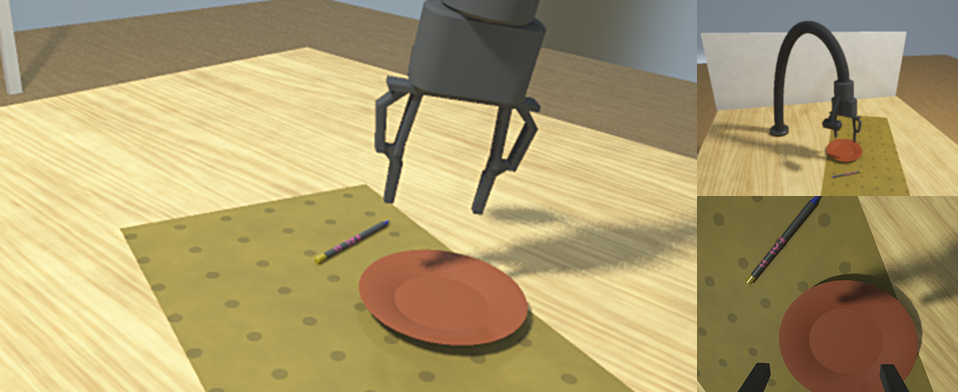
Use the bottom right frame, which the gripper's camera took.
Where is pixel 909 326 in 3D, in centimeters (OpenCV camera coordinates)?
(8.1, 3.3, 17.0)

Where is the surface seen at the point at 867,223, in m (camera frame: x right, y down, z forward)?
(0.038, -0.067, 0.163)

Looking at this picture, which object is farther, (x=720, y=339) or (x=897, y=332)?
(x=720, y=339)

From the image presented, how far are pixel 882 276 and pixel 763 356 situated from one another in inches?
6.98

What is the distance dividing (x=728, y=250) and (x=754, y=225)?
0.138ft

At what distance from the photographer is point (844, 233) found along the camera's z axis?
16.8 centimetres

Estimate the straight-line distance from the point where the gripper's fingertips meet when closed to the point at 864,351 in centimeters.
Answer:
9.6

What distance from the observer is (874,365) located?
19.7 centimetres

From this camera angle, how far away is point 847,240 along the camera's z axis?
169 mm

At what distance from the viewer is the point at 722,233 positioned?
18.4cm

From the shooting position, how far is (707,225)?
184mm

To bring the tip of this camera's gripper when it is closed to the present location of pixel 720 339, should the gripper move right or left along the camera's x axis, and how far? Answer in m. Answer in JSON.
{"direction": "left", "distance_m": 0.137}

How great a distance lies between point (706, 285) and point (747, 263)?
0.062m

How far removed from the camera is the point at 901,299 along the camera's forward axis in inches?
7.01

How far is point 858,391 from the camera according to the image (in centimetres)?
20.1

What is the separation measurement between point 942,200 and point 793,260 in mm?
148

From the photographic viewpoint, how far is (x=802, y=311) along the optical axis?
0.601 ft

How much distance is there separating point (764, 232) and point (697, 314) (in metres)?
0.140

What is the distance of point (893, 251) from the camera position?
6.56 inches

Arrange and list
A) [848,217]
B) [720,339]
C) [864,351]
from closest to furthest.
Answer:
[848,217] < [864,351] < [720,339]

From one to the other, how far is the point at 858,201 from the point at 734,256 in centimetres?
14.2

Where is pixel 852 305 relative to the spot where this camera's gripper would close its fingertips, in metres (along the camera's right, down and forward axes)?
(0.029, -0.037, 0.067)

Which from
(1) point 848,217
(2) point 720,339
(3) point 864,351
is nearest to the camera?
(1) point 848,217

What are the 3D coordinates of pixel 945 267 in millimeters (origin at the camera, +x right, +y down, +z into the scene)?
(114, -26, 164)
